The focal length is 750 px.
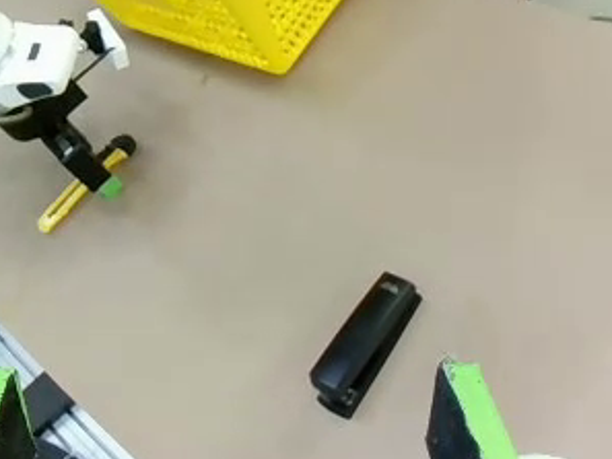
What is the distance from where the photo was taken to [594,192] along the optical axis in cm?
62.1

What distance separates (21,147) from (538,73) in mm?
613

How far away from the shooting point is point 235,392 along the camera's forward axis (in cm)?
63.6

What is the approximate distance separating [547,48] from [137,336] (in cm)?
49.0

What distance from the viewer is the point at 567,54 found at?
2.279 feet

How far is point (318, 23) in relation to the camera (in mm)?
784

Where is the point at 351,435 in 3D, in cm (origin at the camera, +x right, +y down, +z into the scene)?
(3.8, 16.6, 58.7)

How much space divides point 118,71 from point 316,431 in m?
0.524

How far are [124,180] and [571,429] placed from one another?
523 millimetres

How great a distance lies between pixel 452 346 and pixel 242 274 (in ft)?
0.689

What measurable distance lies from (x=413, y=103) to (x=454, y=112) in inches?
1.71

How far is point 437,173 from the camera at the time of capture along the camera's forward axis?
2.232 ft

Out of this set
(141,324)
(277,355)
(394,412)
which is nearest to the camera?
(394,412)

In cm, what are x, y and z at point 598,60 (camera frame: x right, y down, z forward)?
(28.9, -15.8, 68.0)

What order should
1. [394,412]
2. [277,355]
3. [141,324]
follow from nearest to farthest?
[394,412] < [277,355] < [141,324]

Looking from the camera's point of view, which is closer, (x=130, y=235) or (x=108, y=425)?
(x=108, y=425)

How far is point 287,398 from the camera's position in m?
0.620

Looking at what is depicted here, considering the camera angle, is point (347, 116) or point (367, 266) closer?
point (367, 266)

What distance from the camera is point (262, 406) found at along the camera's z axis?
24.49 inches

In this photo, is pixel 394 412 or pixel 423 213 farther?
pixel 423 213

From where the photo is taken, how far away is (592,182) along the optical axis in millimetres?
625

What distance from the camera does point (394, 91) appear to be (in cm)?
73.9

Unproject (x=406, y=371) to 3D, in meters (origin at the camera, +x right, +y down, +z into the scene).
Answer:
(0.083, 0.116, 0.600)
